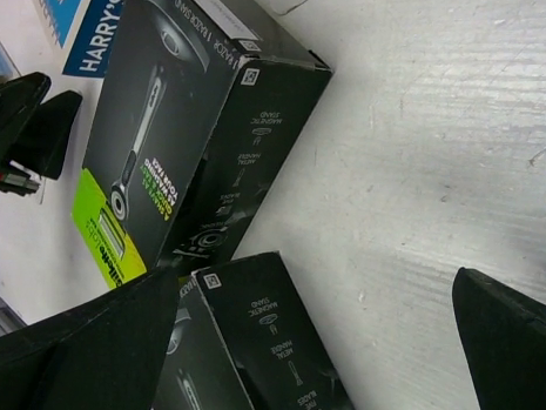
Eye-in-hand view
The box at column 213, row 92 lies roughly 8.8 cm from the fingertips.
